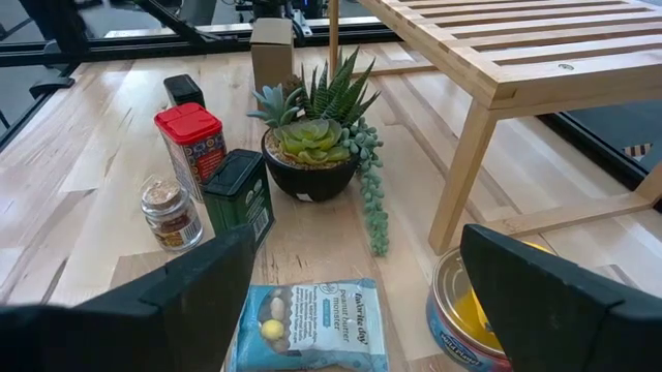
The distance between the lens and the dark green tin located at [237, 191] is 25.3 centimetres.
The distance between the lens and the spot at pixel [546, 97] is 21.4 centimetres.
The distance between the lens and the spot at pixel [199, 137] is 31.4 centimetres.
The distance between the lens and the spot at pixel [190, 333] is 6.6 centimetres.
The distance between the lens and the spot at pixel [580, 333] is 6.3 centimetres.
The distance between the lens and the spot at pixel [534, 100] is 21.3 centimetres.
